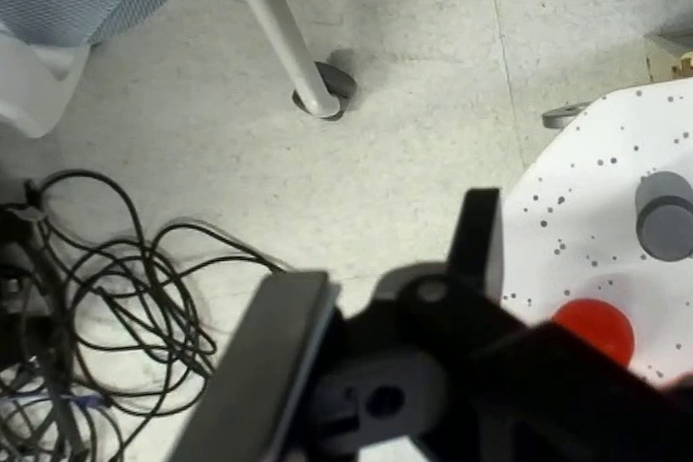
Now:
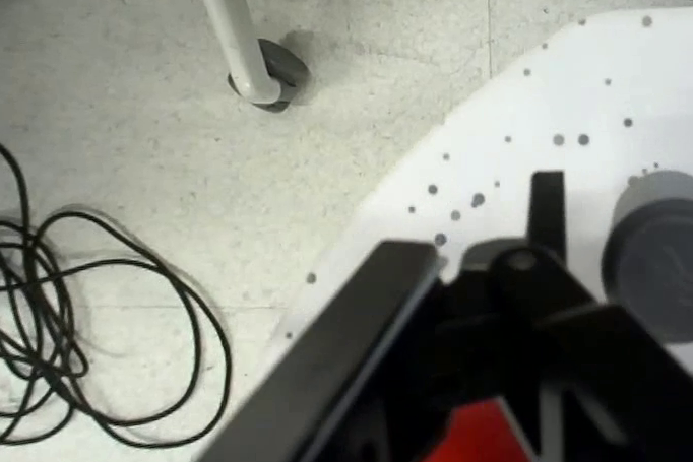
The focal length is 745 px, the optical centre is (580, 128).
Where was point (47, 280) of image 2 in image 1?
[168, 282]
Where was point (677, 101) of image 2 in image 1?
[660, 133]
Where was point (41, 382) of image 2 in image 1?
[177, 364]
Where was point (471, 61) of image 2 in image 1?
[489, 55]
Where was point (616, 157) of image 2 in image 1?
[632, 167]
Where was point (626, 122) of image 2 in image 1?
[635, 148]
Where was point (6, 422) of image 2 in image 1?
[154, 399]
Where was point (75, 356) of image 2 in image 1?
[203, 340]
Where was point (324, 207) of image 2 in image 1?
[386, 191]
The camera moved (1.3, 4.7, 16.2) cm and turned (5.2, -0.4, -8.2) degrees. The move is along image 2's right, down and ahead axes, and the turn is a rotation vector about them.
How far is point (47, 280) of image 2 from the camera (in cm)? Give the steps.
In image 1: (168, 282)
Lens distortion: small
Without the rotation = (168, 282) rotated by (-5.2, 0.4, 8.2) degrees = (144, 291)
Disparity in x = 144 − 47 = 97 px
Pixels from centre = 144 − 580 = -436 px
Depth = (focal length × move right − pixels from centre × move ahead) / disparity = (745 × 1.3 − (-436) × 16.2) / 97 = (968.5 − (-7063.2)) / 97 = 8031.7 / 97 = 82.8 cm
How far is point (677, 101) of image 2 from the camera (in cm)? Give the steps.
In image 1: (660, 133)
Lens distortion: small
Without the rotation = (660, 133) rotated by (-5.2, 0.4, 8.2) degrees = (659, 212)
Disparity in y = 212 − 101 = 111 px
Pixels from centre = 212 − 128 = 84 px
Depth = (focal length × move down − pixels from centre × move ahead) / disparity = (745 × 4.7 − 84 × 16.2) / 111 = (3501.5 − 1360.8) / 111 = 2140.7 / 111 = 19.3 cm
